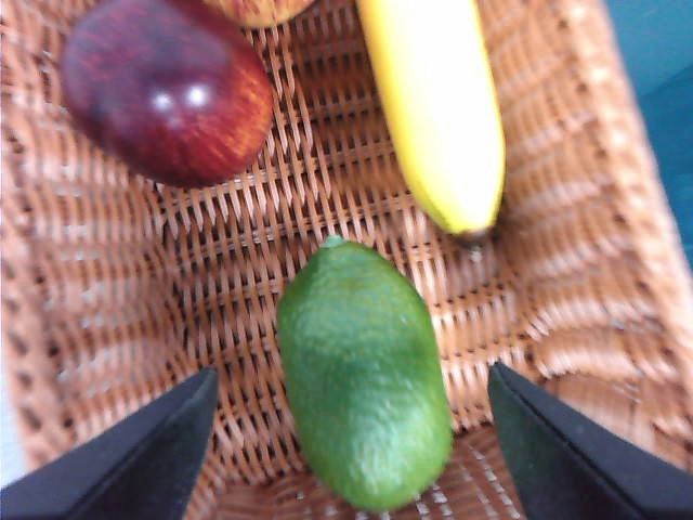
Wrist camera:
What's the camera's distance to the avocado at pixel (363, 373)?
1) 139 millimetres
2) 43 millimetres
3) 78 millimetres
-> 1
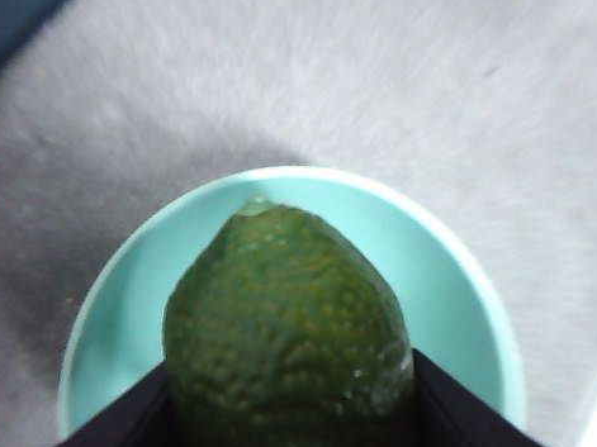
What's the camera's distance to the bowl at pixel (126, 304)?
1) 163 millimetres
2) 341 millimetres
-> 1
